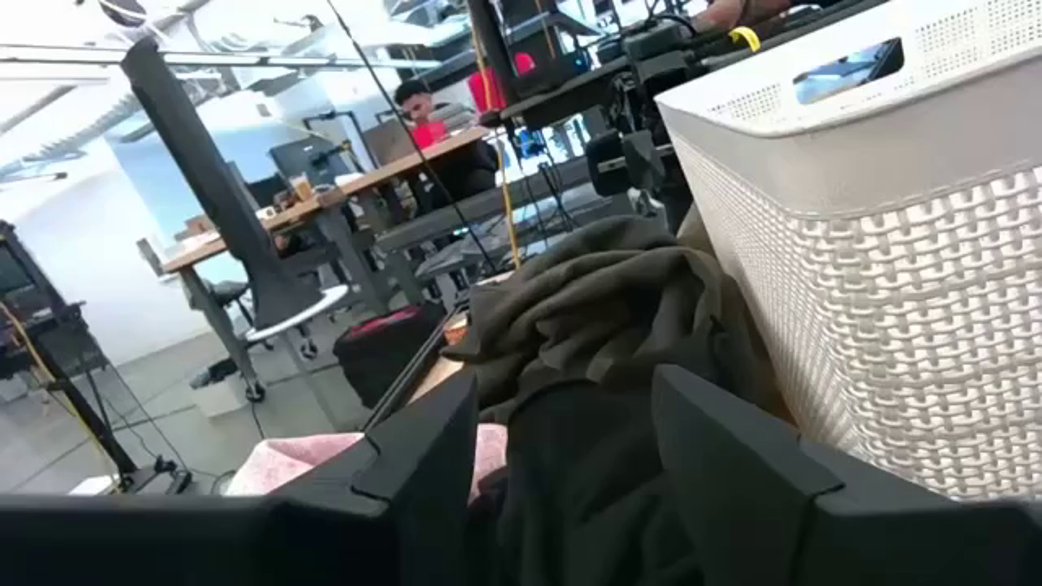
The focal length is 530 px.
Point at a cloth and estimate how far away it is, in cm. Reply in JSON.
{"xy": [616, 306], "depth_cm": 36.9}
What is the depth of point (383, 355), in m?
2.596
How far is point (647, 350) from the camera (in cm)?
30.7
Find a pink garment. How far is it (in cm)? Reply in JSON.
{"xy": [284, 458], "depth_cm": 31.8}
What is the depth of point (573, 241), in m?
0.476
